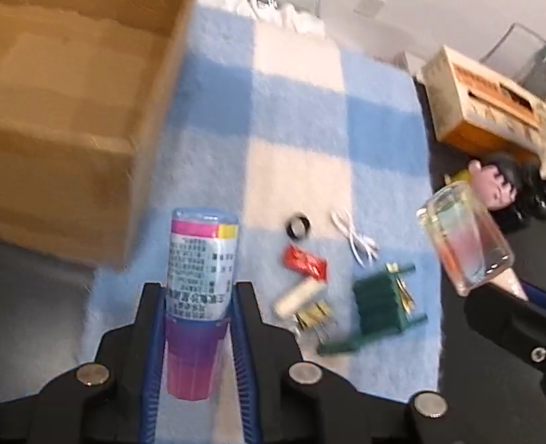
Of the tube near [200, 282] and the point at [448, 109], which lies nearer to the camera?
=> The tube near [200, 282].
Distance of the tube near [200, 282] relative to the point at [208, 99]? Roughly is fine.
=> 37 cm.
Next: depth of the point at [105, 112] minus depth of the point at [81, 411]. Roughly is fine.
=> 31 cm.
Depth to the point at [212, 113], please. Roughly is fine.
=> 44 cm.
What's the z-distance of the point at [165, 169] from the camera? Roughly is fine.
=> 39 cm.
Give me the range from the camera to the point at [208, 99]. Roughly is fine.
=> 44 cm.
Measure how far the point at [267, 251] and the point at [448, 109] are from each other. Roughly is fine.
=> 36 cm.
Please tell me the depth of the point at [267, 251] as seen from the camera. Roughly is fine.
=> 41 cm.
